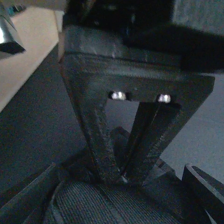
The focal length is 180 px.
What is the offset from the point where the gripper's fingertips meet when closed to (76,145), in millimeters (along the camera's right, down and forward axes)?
(-31, -9, 41)

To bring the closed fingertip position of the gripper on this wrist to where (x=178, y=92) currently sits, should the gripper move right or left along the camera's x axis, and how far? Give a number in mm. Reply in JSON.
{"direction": "right", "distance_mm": 23}

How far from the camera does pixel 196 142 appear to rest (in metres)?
0.142

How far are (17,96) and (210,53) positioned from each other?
163 millimetres

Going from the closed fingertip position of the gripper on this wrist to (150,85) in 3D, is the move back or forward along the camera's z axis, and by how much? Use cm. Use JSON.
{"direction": "back", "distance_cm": 2.6}

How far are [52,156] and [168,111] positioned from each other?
0.086m

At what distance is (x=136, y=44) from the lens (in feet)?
0.197

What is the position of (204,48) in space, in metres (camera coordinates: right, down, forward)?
(0.031, -0.021, 0.059)

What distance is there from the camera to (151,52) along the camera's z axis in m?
0.066

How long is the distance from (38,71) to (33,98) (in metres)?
0.045

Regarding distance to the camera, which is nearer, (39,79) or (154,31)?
(154,31)

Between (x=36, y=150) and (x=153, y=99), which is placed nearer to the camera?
(x=153, y=99)

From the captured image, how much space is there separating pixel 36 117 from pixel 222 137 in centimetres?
15.6

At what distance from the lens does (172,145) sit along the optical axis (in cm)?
14.0

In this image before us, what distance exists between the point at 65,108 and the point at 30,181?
3.69 inches

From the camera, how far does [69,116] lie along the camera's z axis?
0.157m

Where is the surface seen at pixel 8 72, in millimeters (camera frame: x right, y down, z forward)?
(-90, -34, 162)

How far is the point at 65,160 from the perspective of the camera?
0.127 m

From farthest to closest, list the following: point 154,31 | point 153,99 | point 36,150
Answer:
1. point 36,150
2. point 153,99
3. point 154,31

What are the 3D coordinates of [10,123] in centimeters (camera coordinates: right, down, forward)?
(-8.1, 0.9, 14.9)

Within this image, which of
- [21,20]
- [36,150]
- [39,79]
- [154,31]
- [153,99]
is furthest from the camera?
[39,79]

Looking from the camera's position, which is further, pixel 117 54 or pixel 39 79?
pixel 39 79

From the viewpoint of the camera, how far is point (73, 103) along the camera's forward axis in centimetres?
6.8

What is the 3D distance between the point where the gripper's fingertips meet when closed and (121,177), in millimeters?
4

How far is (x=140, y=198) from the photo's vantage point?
91 mm

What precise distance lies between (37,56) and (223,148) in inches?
8.03

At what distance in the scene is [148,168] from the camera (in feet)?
0.320
